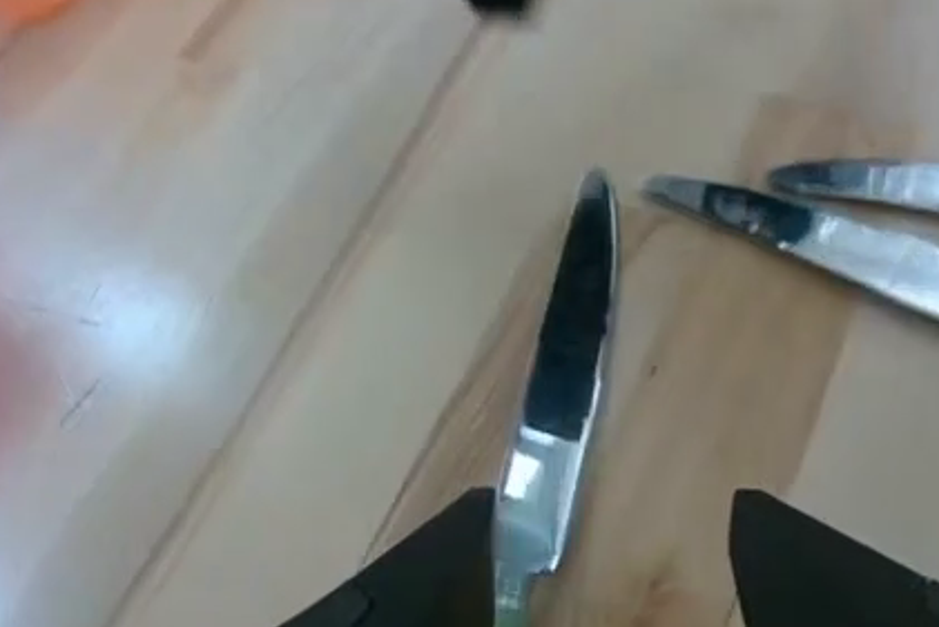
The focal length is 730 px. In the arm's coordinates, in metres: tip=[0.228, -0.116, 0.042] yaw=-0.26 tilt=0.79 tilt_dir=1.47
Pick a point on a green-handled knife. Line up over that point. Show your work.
Green-handled knife: at (540, 476)
Going straight down, the gripper lands at: (636, 584)
Offset right in the image ≈ -0.022 m
Offset up in the image ≈ 0.025 m
Image right, in the arm's axes = (cos(yaw), sin(yaw)) = (cos(-0.26), sin(-0.26)) = (0.966, -0.257)
Image up, in the arm's axes = (-sin(yaw), cos(yaw)) = (0.257, 0.966)
Move = offset right × image right + offset up × image up = -0.022 × (0.966, -0.257) + 0.025 × (0.257, 0.966) = (-0.015, 0.030) m
Goal = tip + move = (0.228, -0.116) + (-0.015, 0.030) = (0.213, -0.086) m
Length of the move = √((-0.015)² + 0.030²) = 0.034 m
Lined up before the move (within 0.02 m)? 0.034 ≥ 0.02, so no
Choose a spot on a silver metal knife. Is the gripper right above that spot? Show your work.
Silver metal knife: at (908, 271)
Going straight down, the gripper lands at: (636, 584)
Offset right in the image ≈ 0.069 m
Offset up in the image ≈ 0.071 m
Image right, in the arm's axes = (cos(yaw), sin(yaw)) = (cos(-0.26), sin(-0.26)) = (0.966, -0.257)
Image up, in the arm's axes = (-sin(yaw), cos(yaw)) = (0.257, 0.966)
Move = offset right × image right + offset up × image up = 0.069 × (0.966, -0.257) + 0.071 × (0.257, 0.966) = (0.085, 0.051) m
Goal = tip + move = (0.228, -0.116) + (0.085, 0.051) = (0.313, -0.065) m
Length of the move = √(0.085² + 0.051²) = 0.099 m
Lined up (within 0.02 m)? 0.099 ≥ 0.02, so no
